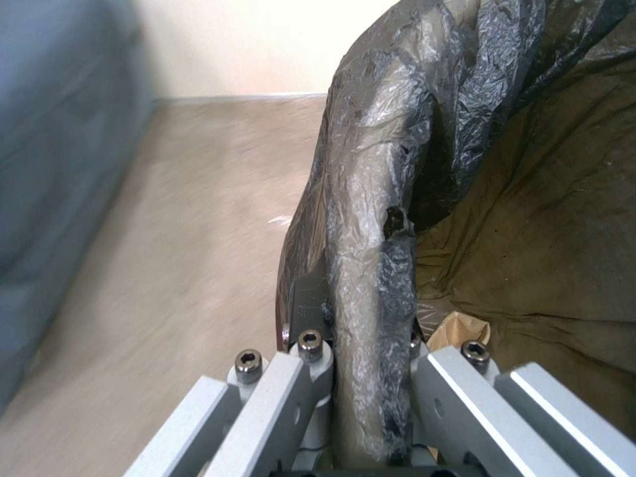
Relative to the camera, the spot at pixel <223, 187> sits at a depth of 760 millimetres.
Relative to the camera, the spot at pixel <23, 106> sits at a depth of 452 millimetres.
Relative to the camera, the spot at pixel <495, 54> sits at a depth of 117 millimetres.
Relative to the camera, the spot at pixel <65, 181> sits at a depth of 501 millimetres.
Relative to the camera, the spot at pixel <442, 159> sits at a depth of 126 millimetres.
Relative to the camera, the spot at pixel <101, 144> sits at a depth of 576 millimetres.
